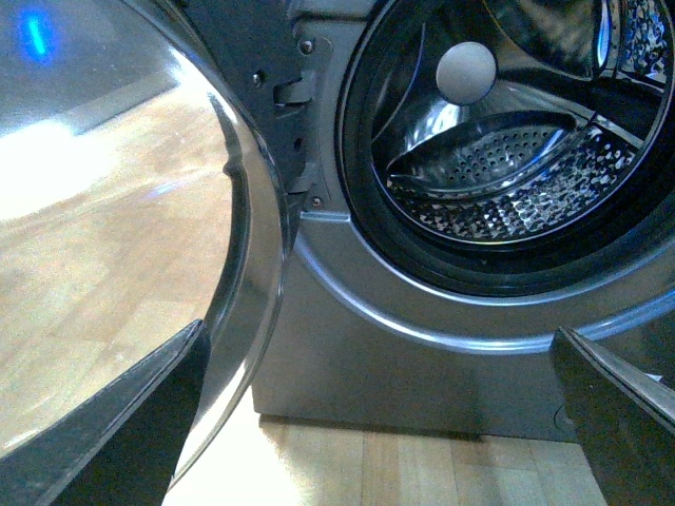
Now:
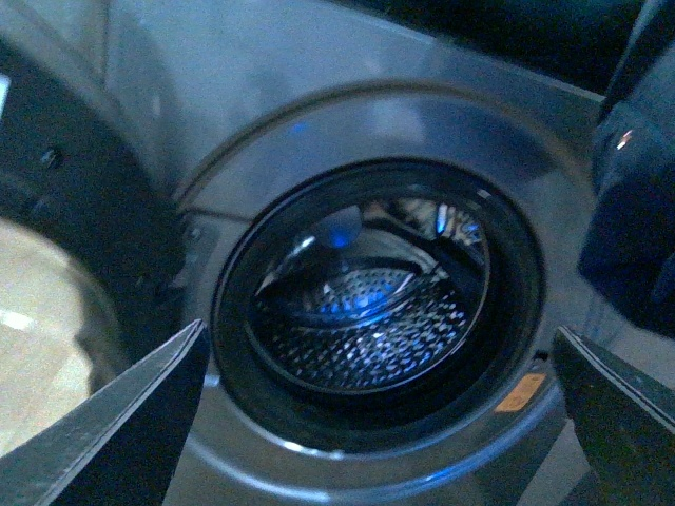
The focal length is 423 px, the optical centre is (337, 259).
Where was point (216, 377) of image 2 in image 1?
[347, 215]
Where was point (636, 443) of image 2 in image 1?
on the gripper
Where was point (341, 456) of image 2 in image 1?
[485, 302]
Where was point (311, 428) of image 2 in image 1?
[451, 272]
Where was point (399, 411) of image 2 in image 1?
[551, 258]
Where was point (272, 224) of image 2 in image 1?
[387, 19]
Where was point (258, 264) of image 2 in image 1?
[378, 74]
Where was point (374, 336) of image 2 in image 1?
[518, 204]
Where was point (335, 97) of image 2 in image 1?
out of view
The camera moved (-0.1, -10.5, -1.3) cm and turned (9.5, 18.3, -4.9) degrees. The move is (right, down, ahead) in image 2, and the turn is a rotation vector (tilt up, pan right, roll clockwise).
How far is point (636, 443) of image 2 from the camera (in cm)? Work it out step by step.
Same point in image 1: it moves with the camera, so can't triangulate
Depth ≈ 7.4 cm
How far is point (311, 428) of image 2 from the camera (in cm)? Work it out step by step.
Same point in image 1: (451, 272)
Lens distortion: small
With the camera's turn undone = (451, 272) rotated by (-9.5, -18.3, 4.9) degrees = (309, 346)
Disparity in y = 346 - 428 = -82 px
Pixels from centre = 346 - 259 = 87 px
Depth = (focal length * move down - pixels from centre * move ahead) / disparity = (423 * (-10.5) - 87 * (-1.3)) / (-82) = (-4441.5 - (-113.1)) / (-82) = -4328.4 / (-82) = 52.8 cm
